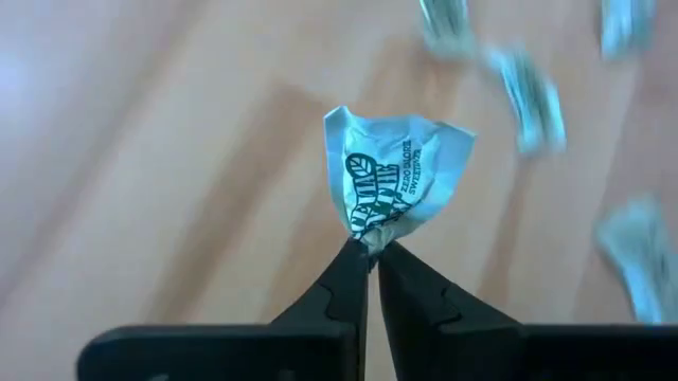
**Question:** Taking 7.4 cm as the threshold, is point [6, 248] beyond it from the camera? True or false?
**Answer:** True.

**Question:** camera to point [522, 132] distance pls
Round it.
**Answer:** 17 cm.

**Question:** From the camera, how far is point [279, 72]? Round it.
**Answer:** 17 cm.

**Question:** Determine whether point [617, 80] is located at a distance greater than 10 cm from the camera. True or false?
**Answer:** True.

